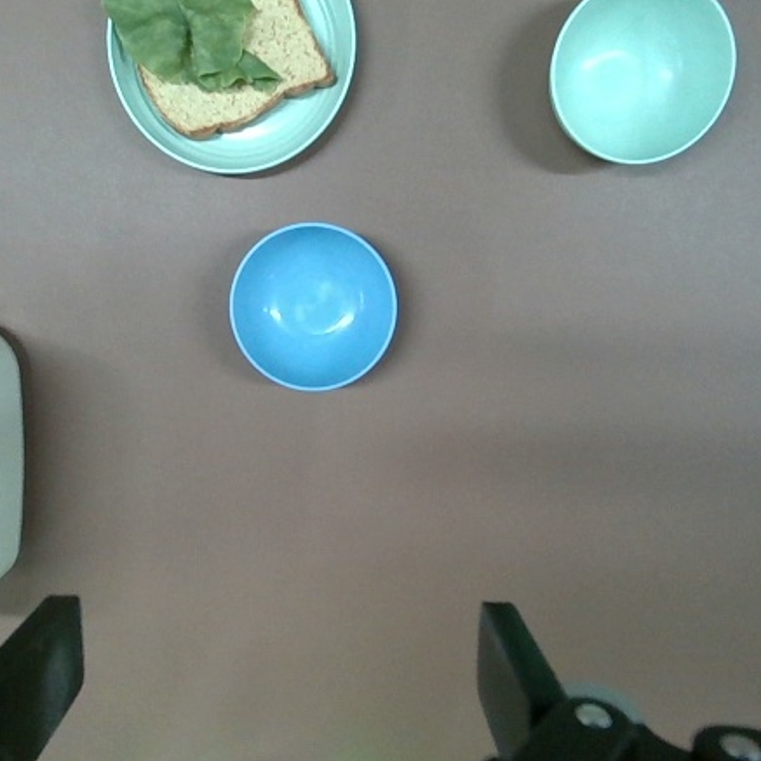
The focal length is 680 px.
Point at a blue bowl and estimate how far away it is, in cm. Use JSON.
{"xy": [312, 293], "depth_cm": 58.4}
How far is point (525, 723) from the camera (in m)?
0.115
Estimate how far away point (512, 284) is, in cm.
58.5
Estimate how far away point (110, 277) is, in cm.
59.8
